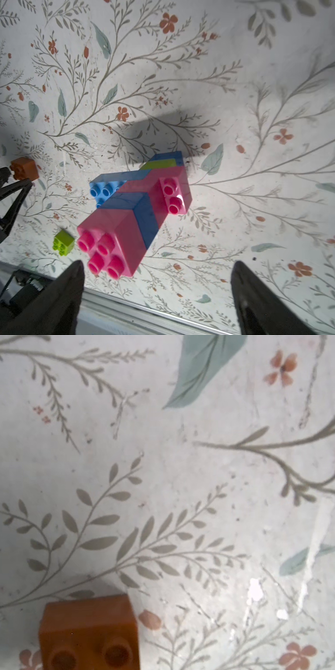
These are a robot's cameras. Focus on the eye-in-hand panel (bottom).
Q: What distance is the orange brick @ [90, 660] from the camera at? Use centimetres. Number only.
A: 8.6
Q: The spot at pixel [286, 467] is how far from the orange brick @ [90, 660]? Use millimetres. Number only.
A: 91
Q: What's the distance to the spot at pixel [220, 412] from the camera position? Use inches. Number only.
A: 4.3
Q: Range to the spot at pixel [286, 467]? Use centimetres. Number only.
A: 11.8
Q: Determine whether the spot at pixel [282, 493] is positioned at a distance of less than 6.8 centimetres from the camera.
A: No
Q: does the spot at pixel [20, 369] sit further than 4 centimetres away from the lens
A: Yes
